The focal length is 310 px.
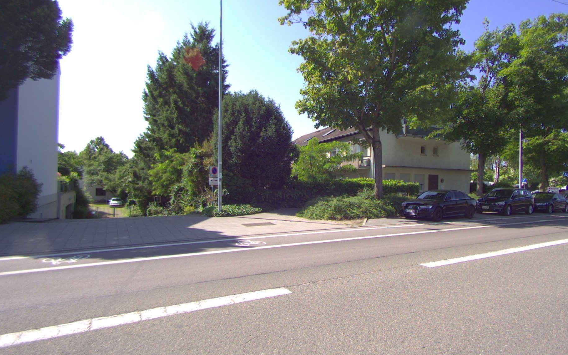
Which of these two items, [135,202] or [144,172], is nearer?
[144,172]

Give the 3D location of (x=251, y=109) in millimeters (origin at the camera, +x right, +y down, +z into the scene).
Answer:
(-1755, -3536, 16842)

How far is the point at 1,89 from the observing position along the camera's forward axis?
36.9 ft

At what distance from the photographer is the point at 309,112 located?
17.6 meters

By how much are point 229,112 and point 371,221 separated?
921 centimetres

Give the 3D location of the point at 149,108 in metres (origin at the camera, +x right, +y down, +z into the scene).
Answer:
(-13.46, -6.66, 31.22)

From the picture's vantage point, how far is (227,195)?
53.6 feet

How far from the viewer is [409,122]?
24.3 meters

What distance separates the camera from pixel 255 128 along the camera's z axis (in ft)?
53.1

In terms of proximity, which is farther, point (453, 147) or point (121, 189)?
point (121, 189)

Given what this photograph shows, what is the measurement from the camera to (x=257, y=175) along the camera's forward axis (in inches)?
674

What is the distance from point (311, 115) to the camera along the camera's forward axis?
58.2 ft

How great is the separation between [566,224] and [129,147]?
113 feet

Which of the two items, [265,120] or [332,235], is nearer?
[332,235]

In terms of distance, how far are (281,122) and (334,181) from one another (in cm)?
544

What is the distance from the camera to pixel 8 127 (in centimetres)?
1338

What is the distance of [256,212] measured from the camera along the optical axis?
14.8m

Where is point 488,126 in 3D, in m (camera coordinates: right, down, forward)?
(13.72, -3.31, 20.32)

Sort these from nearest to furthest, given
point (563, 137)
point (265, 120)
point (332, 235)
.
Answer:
point (332, 235) → point (265, 120) → point (563, 137)

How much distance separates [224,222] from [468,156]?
30516 millimetres

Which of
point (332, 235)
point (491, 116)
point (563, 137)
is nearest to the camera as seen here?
point (332, 235)

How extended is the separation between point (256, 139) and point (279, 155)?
1614mm

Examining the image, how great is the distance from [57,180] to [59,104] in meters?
5.51
